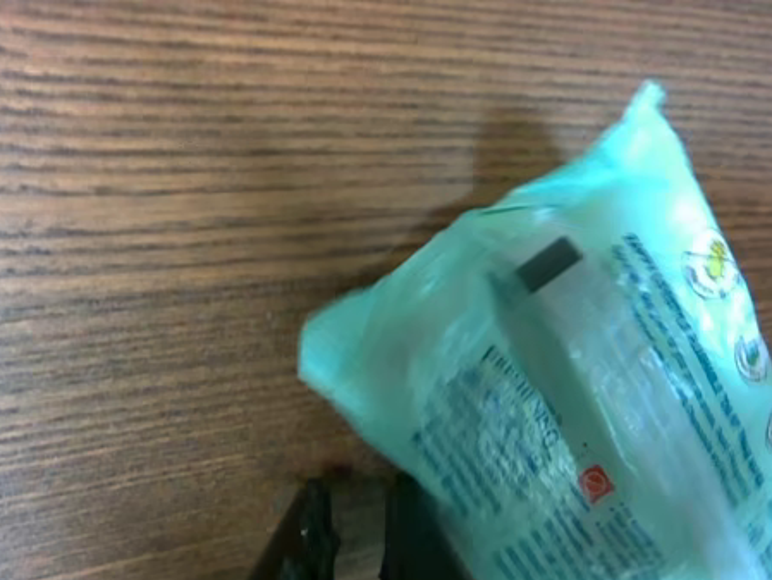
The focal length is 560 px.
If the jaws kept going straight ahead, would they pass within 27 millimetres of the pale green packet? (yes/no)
No
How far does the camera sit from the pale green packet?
The distance between the camera and the pale green packet comes out to 90 millimetres.
